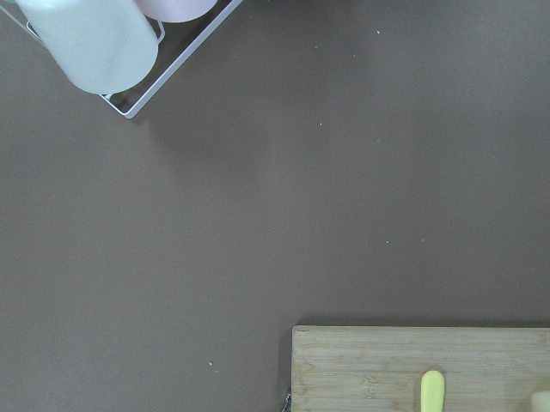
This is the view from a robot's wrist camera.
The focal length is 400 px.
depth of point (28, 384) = 0.37m
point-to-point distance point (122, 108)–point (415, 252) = 0.32m
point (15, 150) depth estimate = 0.39m
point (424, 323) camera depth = 0.39m
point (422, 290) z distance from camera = 0.39m
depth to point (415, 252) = 0.39m
